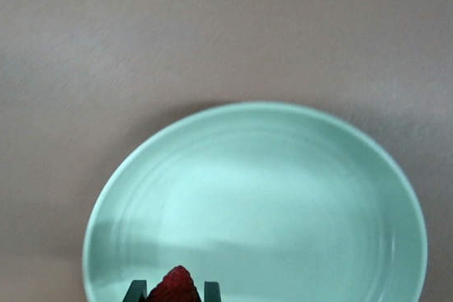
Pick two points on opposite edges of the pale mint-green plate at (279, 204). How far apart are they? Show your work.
Real span ≈ 18.7 cm
Edge pixels: (105, 187), (426, 261)
Apparent span = √((426 - 105)² + (261 - 187)²) = 329 px
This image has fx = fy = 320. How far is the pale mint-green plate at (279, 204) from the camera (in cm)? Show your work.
Depth = focal length × real span / apparent span = 320 × 18.7 / 329 = 18.2 cm
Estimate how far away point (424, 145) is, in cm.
18.8
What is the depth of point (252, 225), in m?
0.20
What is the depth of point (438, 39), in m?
0.17
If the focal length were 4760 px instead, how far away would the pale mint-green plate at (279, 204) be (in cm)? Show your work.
Depth = focal length × real span / apparent span = 4760 × 18.7 / 329 = 270.6 cm
